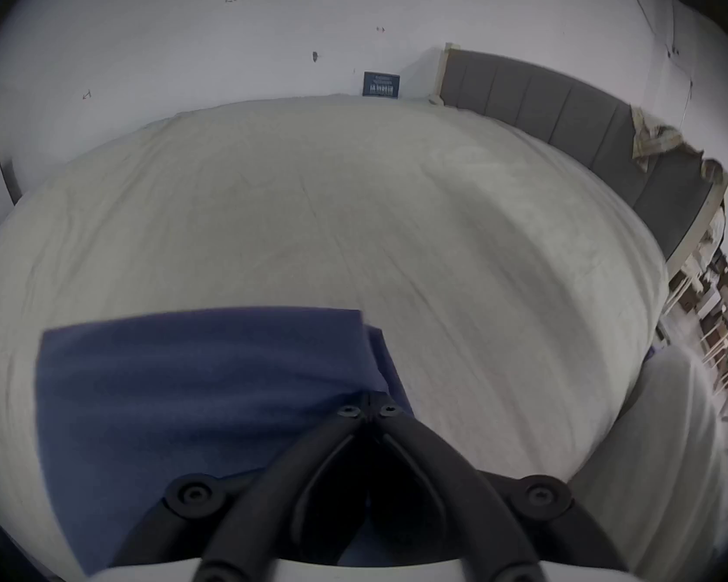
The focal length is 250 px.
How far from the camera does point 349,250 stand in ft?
0.656

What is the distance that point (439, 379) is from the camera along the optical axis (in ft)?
0.468

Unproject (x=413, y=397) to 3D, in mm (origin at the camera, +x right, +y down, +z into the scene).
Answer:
(29, 62, 134)

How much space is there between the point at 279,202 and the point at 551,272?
0.297 metres

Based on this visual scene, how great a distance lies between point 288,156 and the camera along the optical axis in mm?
301

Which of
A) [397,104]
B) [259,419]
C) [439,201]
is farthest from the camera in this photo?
[397,104]

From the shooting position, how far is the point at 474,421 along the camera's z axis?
12.7 centimetres

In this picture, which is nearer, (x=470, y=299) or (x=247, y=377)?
(x=247, y=377)

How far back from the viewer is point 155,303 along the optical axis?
14.3 centimetres

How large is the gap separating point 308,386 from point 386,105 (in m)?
0.848

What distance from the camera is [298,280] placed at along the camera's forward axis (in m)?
0.176

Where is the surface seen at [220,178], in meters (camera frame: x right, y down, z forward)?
(-0.176, -0.136, 0.252)

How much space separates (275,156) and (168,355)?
0.954ft

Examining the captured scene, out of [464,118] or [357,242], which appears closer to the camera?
[357,242]

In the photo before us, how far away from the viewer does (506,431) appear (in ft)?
0.403

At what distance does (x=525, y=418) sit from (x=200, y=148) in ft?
1.769

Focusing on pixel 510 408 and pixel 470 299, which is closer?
pixel 510 408

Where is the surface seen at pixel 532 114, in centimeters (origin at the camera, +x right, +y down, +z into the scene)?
(54.0, -56.2, 53.3)

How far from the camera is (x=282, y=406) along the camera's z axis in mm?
116

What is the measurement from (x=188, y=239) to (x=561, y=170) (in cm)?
75.9

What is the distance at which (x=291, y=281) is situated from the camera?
17.4 centimetres

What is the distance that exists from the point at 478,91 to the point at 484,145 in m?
0.532

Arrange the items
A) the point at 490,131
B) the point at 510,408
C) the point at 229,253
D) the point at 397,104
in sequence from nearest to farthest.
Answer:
the point at 510,408 → the point at 229,253 → the point at 490,131 → the point at 397,104
